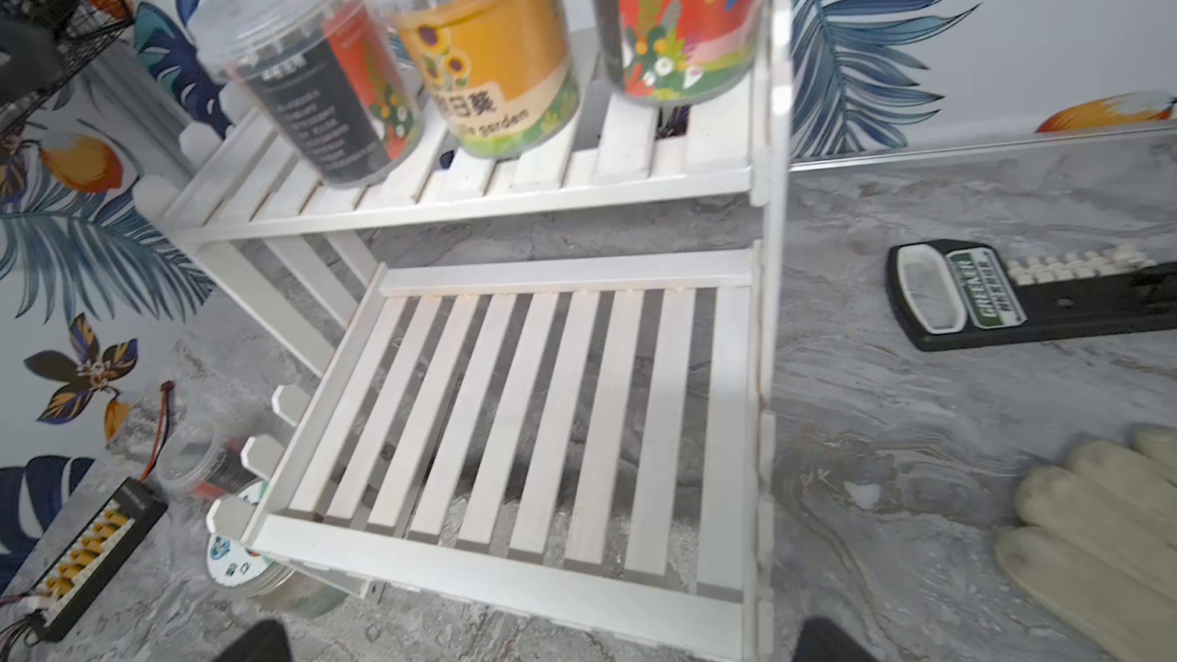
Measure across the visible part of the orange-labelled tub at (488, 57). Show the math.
Physical size: about 6.0 cm
Edges: (388, 33), (565, 18)
Size in the image = sqrt((565 - 388)^2 + (33 - 18)^2) = 178 px
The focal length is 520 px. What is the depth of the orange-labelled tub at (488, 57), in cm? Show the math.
Depth = focal length * physical size / size in the image = 520 * 6.0 / 178 = 17.5 cm
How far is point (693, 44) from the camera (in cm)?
16.1
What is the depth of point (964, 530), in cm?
33.0
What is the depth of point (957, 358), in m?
0.387
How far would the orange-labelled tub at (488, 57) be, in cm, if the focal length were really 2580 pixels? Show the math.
Depth = focal length * physical size / size in the image = 2580 * 6.0 / 178 = 87.0 cm
